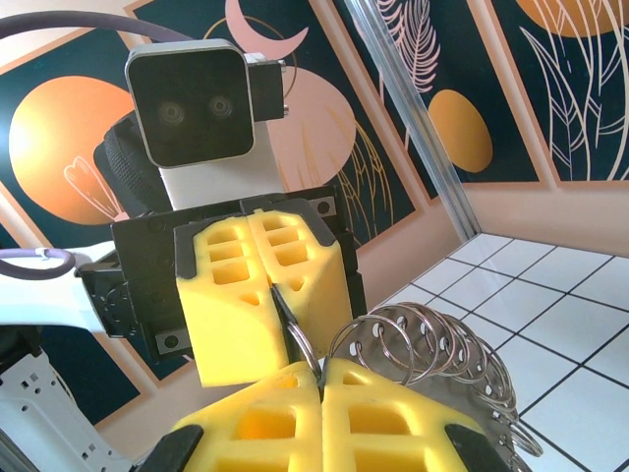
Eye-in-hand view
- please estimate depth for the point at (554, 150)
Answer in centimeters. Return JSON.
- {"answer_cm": 59.7}
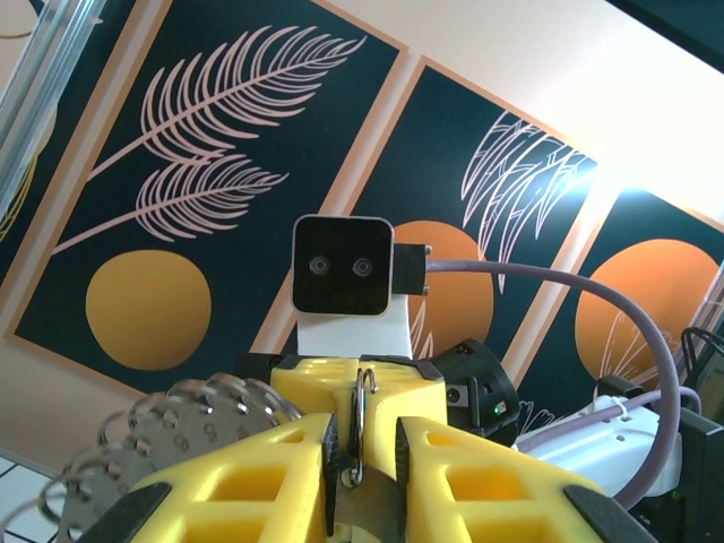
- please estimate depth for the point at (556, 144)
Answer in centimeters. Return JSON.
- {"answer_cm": 65.9}
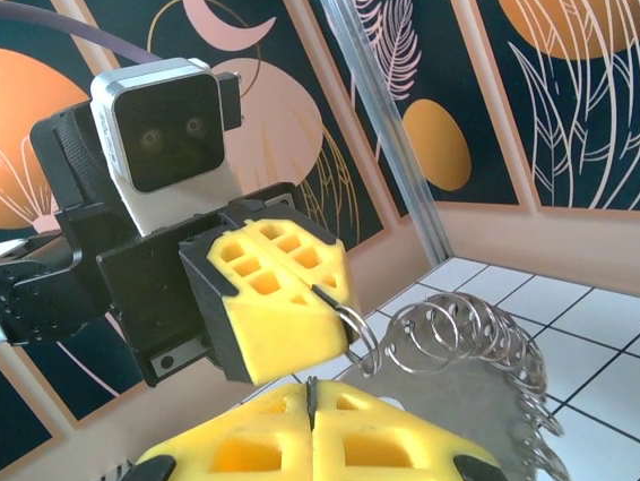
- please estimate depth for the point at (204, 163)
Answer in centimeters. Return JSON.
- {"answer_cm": 18.3}
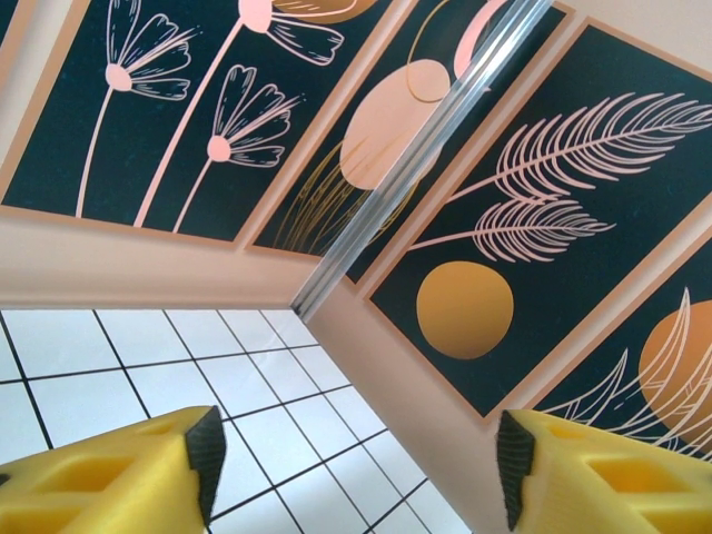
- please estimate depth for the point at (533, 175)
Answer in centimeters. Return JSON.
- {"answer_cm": 74.6}
